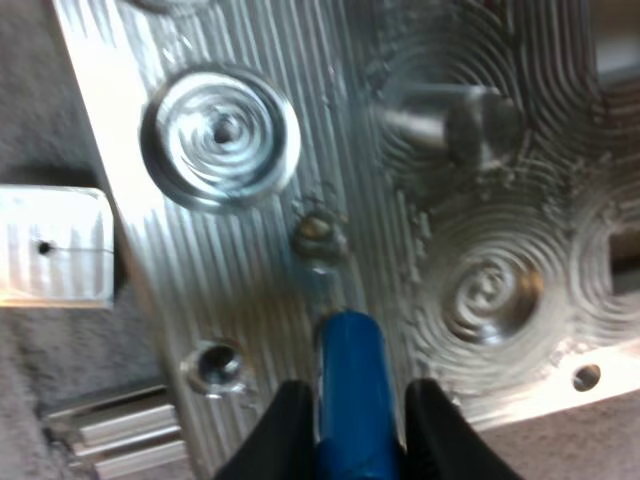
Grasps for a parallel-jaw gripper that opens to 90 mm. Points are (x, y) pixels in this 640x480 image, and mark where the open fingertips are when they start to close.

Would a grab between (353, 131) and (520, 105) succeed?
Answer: Yes

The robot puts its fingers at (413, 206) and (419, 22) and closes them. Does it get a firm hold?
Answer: Yes

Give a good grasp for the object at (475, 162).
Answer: [[415, 193], [461, 38]]

